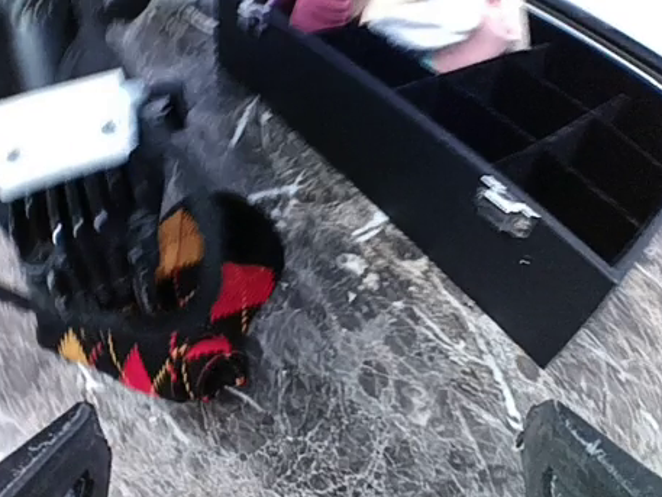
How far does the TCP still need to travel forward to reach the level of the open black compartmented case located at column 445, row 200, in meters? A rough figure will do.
0.16 meters

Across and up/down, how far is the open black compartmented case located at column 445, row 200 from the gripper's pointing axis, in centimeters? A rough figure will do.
right 7 centimeters, down 3 centimeters

